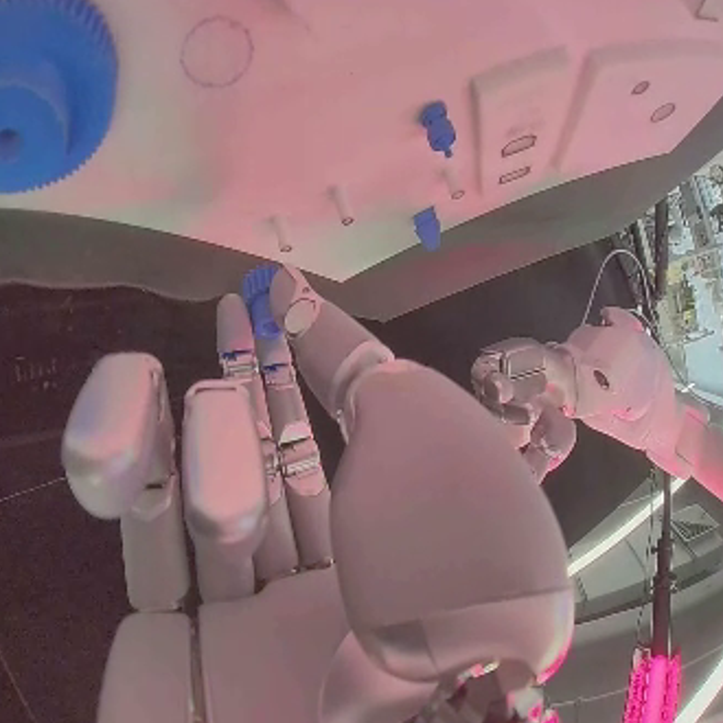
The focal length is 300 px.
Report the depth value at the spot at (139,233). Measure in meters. That's 0.134 meters.
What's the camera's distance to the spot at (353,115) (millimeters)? Approximately 123 millimeters.
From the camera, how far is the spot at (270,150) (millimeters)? Depth: 126 millimeters.
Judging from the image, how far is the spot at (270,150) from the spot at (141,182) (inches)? ~2.5 inches
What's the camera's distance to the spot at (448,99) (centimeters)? I'd estimate 12.6 centimeters.
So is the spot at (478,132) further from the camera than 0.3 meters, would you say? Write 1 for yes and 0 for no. 0
